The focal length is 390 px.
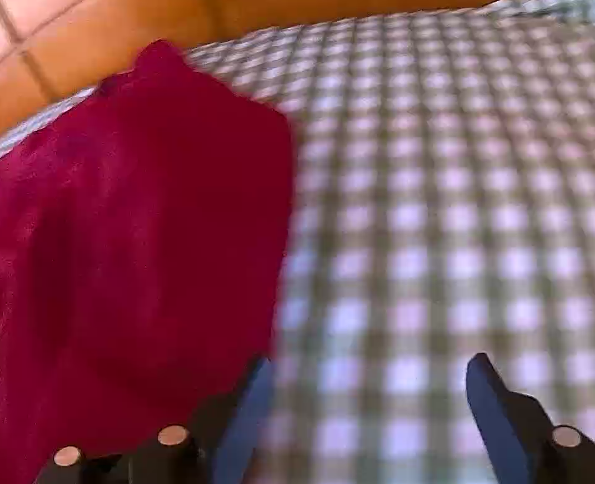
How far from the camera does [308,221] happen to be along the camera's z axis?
0.217 meters

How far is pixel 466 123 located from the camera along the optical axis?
0.235 m

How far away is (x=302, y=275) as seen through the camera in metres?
0.197

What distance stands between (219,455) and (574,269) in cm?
17.8

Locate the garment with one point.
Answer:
(117, 248)

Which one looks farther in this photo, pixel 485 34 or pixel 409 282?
pixel 485 34

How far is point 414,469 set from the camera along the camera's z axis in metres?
0.129

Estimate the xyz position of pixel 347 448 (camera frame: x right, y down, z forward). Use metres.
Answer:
(0.018, 0.085, 0.141)

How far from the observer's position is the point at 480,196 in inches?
7.74

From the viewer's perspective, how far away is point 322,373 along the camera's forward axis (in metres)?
0.163

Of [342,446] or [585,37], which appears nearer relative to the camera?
[342,446]

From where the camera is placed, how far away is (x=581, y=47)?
25.5cm

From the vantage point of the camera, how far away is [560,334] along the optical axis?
140 mm

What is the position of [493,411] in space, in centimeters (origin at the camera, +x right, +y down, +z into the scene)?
(4.6, 4.1, 7.7)

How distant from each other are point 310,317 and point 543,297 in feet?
0.370

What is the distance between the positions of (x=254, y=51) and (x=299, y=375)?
1.116 ft

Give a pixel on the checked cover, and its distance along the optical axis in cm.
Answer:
[524, 223], 17.9 cm

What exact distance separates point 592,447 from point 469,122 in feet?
0.748
